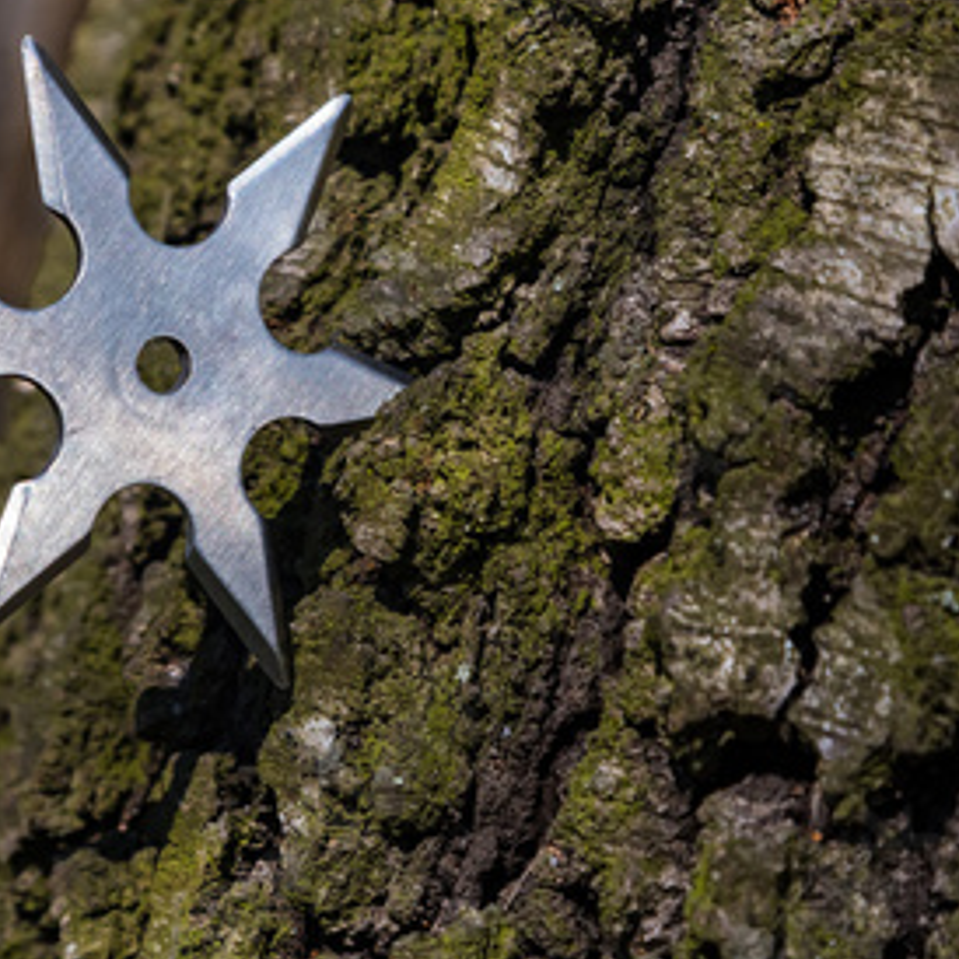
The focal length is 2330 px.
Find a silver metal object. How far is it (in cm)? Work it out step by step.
Pixel: (106, 362)
Edge pixels: (29, 40), (281, 684)
Apparent span = sqrt((281 - 29)^2 + (684 - 40)^2) = 692 px
Actual span: about 9.9 cm
Depth = focal length * actual span / apparent span = 2330 * 9.9 / 692 = 33.3 cm
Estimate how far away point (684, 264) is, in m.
0.339
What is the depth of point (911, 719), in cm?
32.8
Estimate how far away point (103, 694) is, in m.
0.357
